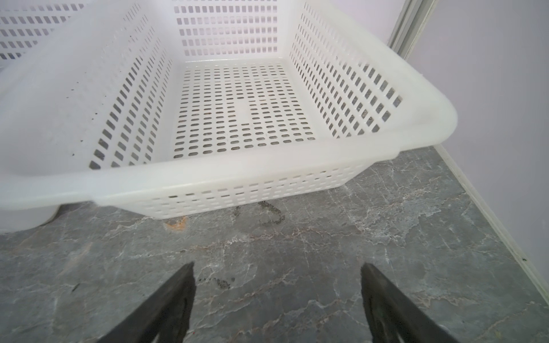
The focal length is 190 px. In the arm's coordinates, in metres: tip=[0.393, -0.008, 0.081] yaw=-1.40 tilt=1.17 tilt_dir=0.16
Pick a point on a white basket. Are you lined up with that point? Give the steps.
White basket: pixel (248, 100)
Going straight down, the gripper lands at: (272, 298)
Offset right in the picture ≈ -0.036 m
Offset up in the picture ≈ 0.227 m
Picture right, in the arm's axes = (cos(yaw), sin(yaw)) = (cos(-1.40), sin(-1.40)) = (0.170, -0.985)
Picture up, in the arm's axes = (-sin(yaw), cos(yaw)) = (0.985, 0.170)
Move = offset right · picture right + offset up · picture up = -0.036 · (0.170, -0.985) + 0.227 · (0.985, 0.170) = (0.217, 0.074) m
Target = tip + move = (0.393, -0.008) + (0.217, 0.074) = (0.610, 0.066) m
Length of the move = √(0.217² + 0.074²) = 0.229 m
Lined up (within 0.02 m)? 0.229 ≥ 0.02, so no
